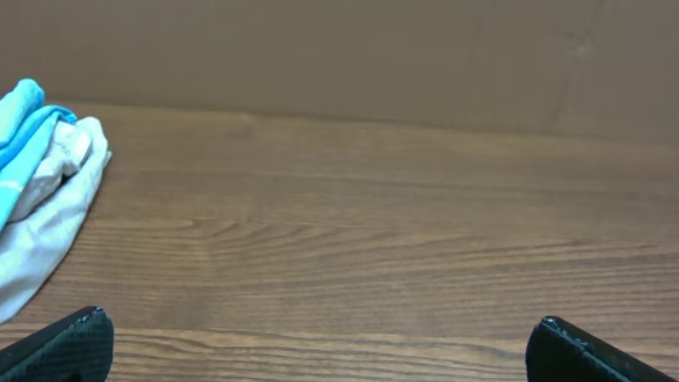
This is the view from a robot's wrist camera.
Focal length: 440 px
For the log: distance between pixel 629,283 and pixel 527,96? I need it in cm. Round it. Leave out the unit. 31
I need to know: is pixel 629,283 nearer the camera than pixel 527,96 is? Yep.
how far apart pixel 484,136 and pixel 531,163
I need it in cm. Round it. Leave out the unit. 8
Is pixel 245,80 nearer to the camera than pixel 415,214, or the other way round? pixel 415,214
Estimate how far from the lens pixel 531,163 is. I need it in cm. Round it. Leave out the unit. 56
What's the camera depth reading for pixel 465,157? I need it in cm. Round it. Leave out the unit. 56
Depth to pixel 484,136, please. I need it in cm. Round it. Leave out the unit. 62
